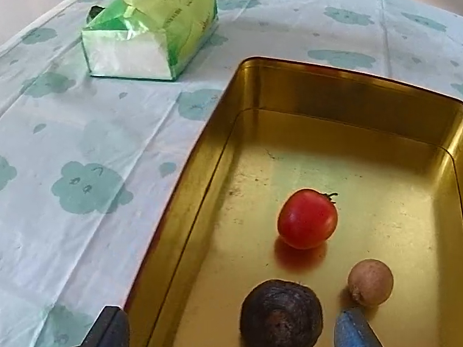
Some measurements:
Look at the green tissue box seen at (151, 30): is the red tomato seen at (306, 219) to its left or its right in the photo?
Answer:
right
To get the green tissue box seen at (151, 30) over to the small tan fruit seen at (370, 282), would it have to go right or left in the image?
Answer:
right
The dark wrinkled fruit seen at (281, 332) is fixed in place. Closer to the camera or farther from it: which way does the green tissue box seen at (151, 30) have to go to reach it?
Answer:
closer
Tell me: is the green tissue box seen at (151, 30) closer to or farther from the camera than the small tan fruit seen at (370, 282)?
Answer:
farther
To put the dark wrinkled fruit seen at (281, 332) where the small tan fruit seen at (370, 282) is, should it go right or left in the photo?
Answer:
right
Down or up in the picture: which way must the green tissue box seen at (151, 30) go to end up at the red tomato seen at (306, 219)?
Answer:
down
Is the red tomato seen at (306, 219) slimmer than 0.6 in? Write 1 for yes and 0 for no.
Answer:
0
